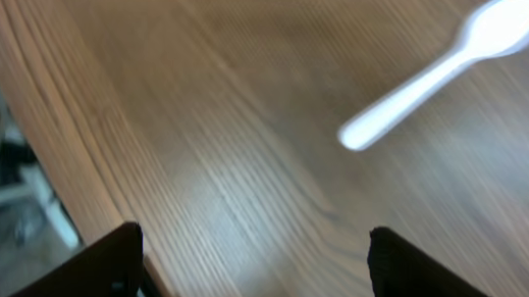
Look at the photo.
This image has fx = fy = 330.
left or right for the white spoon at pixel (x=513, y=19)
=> right
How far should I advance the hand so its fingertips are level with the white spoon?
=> ~6.1 inches
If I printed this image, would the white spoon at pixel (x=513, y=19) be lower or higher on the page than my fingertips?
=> higher
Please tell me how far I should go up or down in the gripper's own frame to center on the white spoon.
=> up 1.5 inches
